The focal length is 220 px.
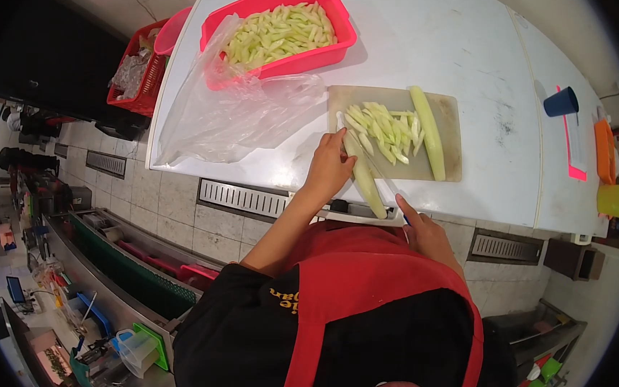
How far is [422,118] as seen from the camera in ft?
1.284

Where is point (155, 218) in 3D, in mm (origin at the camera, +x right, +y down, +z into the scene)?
(-1293, 214, 1544)

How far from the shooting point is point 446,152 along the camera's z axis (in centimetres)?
40.1

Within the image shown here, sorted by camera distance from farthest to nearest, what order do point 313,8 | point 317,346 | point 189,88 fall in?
point 313,8 → point 189,88 → point 317,346

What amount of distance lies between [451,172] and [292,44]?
428 millimetres

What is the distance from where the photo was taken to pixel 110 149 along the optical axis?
1.606 meters

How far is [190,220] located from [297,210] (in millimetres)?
1457

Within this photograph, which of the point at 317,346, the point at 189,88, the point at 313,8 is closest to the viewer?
the point at 317,346

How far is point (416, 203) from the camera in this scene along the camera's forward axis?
0.426 m

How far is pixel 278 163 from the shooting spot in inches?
17.56

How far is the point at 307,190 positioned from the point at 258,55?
0.294 m

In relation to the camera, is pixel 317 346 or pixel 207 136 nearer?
pixel 317 346

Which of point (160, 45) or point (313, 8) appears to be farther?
point (160, 45)

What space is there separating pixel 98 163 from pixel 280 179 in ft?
8.759

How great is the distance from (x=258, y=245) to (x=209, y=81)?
0.317 meters

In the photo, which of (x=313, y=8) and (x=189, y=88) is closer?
(x=189, y=88)

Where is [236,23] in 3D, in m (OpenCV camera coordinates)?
(-0.129, -0.304, 0.294)

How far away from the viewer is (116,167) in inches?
64.11

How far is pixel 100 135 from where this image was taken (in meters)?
1.746

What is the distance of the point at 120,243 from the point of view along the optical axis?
1282mm

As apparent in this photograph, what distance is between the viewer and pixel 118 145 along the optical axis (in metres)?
1.600

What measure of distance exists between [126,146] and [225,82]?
2067 millimetres

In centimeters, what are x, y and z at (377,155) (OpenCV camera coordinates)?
(13.4, -7.5, 41.8)
